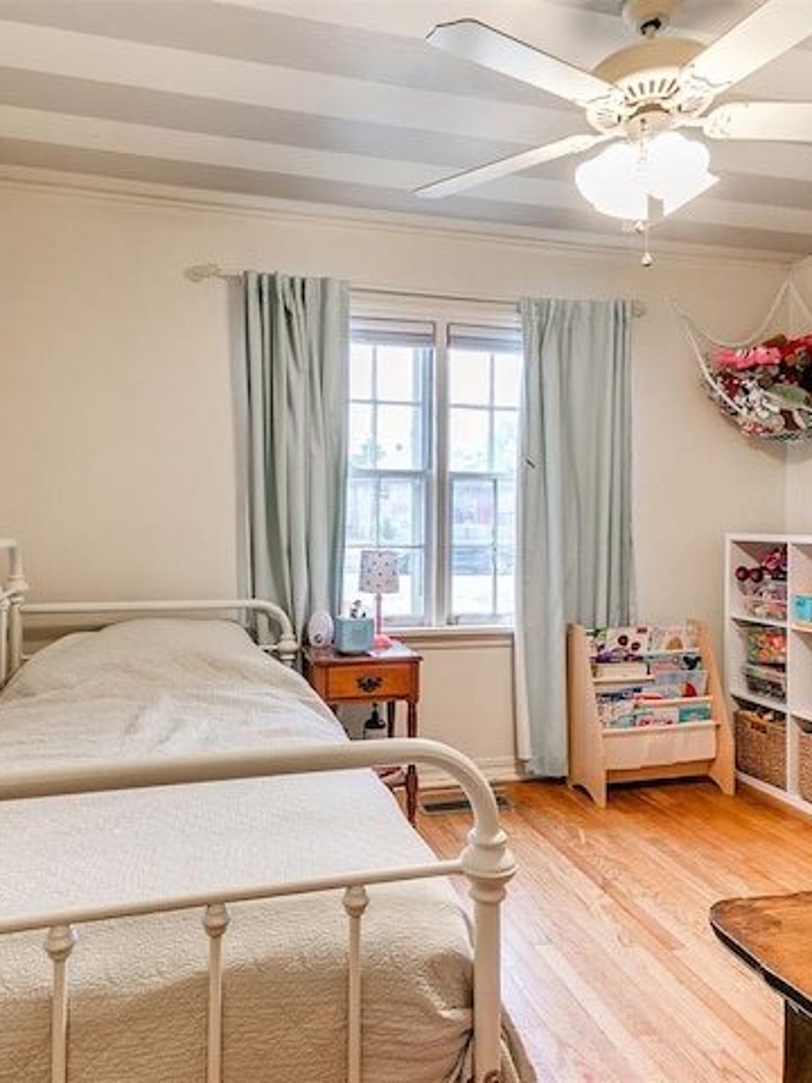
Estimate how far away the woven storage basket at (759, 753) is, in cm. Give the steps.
Edges: (769, 710), (770, 785)
Physical span ≈ 32.8 cm
Apparent span = √((770 - 769)² + (785 - 710)²) = 75 px
Focal length ≈ 760 px
Distance from the camera = focal length · physical span / apparent span = 760 · 32.8 / 75 = 332.4 cm
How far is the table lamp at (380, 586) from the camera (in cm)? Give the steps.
Edges: (379, 549), (379, 649)
Physical span ≈ 38.7 cm
Apparent span = 649 - 549 = 100 px
Distance from the camera = focal length · physical span / apparent span = 760 · 38.7 / 100 = 294.1 cm
